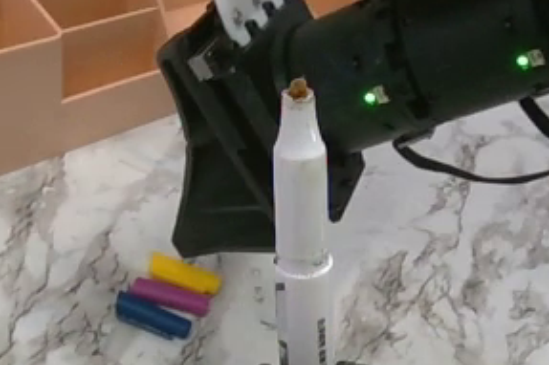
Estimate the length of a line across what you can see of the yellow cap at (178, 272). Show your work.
Actual size ≈ 3.9 cm
Endpoints: (151, 263), (218, 287)
Apparent size = √((218 − 151)² + (287 − 263)²) = 71 px
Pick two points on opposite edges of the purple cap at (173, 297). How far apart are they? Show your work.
Actual size ≈ 4.2 cm
Endpoints: (133, 285), (209, 309)
Apparent size = √((209 − 133)² + (309 − 285)²) = 80 px
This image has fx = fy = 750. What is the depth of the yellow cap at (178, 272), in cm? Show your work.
Distance = focal length × actual size ÷ apparent size = 750 × 3.9 ÷ 71 = 41.2 cm
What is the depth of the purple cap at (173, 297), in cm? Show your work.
Distance = focal length × actual size ÷ apparent size = 750 × 4.2 ÷ 80 = 39.4 cm
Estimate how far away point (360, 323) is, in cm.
44.2
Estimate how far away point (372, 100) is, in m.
0.28
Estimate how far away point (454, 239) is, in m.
0.50
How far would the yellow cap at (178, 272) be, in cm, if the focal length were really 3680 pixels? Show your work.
Distance = focal length × actual size ÷ apparent size = 3680 × 3.9 ÷ 71 = 202.1 cm
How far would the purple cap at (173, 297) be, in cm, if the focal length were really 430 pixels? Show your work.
Distance = focal length × actual size ÷ apparent size = 430 × 4.2 ÷ 80 = 22.6 cm
